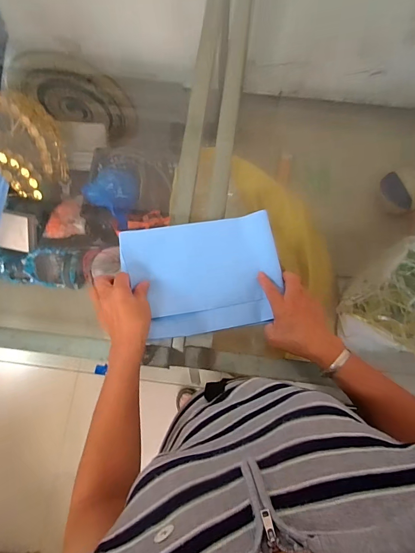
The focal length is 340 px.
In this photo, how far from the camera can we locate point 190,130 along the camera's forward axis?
78.8 cm

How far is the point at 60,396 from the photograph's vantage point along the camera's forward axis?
6.226ft

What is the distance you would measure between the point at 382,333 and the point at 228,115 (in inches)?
28.51

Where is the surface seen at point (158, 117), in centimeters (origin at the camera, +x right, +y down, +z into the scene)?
(-29.4, -96.0, 207.3)

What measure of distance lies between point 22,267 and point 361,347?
4.622 ft

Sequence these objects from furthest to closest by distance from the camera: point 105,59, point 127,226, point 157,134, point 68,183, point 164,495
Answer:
point 157,134 → point 105,59 → point 68,183 → point 127,226 → point 164,495

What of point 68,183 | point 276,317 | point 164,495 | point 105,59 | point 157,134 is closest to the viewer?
point 164,495

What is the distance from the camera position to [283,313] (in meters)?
0.587

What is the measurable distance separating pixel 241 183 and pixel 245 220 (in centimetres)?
26.0

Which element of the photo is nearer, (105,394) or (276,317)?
(105,394)

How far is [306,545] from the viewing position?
0.718 feet

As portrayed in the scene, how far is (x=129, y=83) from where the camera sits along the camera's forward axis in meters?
1.931

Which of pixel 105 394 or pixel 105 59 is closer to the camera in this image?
pixel 105 394

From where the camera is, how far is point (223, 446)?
1.192 feet

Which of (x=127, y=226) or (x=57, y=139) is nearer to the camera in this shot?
(x=127, y=226)

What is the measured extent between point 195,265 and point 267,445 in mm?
391

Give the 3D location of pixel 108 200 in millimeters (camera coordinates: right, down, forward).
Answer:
(-366, -282, 1277)

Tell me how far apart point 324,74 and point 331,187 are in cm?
55.6

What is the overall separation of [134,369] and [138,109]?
1.937 meters

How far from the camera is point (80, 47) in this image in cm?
172.3

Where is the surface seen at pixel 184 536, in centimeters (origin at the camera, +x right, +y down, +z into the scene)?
(-1.8, 20.3, 26.9)

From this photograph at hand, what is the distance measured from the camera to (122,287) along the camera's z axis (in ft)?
1.831

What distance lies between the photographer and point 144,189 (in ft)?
4.815
